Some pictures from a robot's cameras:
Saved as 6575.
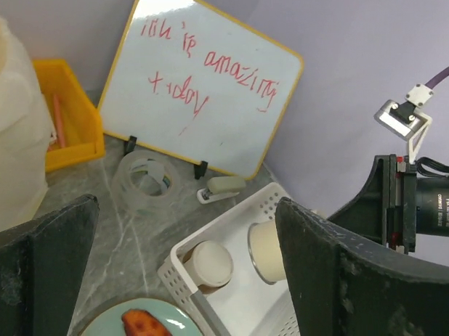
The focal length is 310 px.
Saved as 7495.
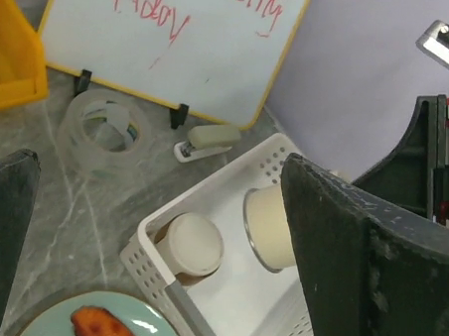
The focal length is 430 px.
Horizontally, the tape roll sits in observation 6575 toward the left.
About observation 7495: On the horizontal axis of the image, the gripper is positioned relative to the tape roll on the right.
